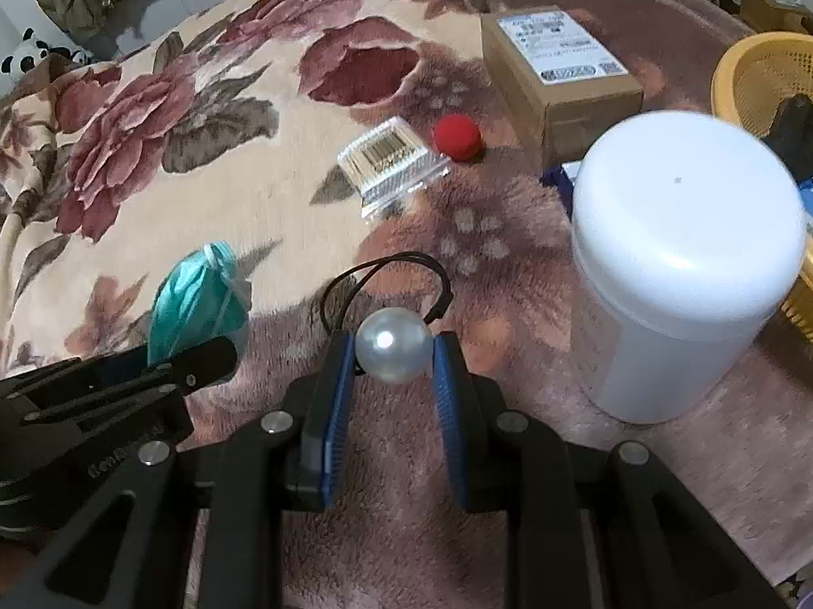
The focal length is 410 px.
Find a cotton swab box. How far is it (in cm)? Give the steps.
Pixel: (392, 161)
Opposite edges: (353, 186), (423, 142)
Span in pixels = sqrt((423 - 353)**2 + (186 - 142)**2) = 83 px
Actual span ~ 7.0 cm
Distance from the camera = focal length * actual span / span in pixels = 410 * 7.0 / 83 = 34.6 cm
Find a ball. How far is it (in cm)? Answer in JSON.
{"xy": [459, 137], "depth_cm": 31.7}
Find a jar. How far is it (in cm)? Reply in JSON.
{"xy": [680, 258], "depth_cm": 10.2}
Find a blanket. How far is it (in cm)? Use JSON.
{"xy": [235, 198], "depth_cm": 41.6}
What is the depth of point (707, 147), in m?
0.116
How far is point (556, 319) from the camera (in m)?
0.244
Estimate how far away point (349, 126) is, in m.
0.409
